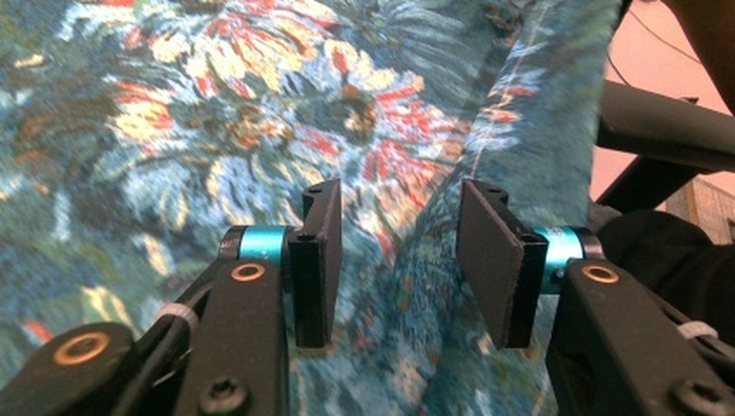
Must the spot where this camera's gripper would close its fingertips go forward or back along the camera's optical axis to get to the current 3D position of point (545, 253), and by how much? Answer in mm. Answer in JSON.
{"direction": "back", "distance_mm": 39}

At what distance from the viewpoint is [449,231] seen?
122mm

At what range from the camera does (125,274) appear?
0.350 feet

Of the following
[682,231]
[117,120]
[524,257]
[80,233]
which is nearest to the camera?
[524,257]

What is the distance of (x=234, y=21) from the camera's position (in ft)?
0.586

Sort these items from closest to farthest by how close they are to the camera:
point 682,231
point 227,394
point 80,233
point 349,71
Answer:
point 227,394
point 80,233
point 349,71
point 682,231

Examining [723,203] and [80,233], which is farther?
[723,203]

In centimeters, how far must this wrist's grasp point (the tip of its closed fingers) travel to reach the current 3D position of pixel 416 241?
2.2

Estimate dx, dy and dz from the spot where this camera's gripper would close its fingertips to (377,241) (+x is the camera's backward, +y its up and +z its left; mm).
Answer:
(-19, -4, 6)

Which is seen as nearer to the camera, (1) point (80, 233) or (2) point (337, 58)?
(1) point (80, 233)

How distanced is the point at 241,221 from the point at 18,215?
2.47 inches

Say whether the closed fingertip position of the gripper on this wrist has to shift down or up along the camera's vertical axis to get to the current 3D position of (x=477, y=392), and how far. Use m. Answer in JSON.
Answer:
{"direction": "down", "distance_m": 0.048}

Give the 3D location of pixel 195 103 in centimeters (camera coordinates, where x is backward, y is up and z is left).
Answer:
(-14.7, 4.1, 6.8)

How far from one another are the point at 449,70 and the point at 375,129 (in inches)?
2.51

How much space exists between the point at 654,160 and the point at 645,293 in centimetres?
41.0

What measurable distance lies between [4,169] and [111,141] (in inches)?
1.17

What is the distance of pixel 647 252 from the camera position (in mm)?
250

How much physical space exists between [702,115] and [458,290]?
17.45 inches

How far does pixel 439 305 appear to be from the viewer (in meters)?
0.119

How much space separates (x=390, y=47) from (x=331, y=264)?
14.6 cm

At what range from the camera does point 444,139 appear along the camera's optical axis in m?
0.166

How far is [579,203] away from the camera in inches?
4.95

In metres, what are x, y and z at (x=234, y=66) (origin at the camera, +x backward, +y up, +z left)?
(-0.163, 0.061, 0.058)

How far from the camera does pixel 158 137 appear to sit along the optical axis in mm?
131

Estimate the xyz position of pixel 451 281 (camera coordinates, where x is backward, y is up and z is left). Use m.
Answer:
(-0.112, -0.022, -0.025)

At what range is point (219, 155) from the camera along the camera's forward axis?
5.27 inches
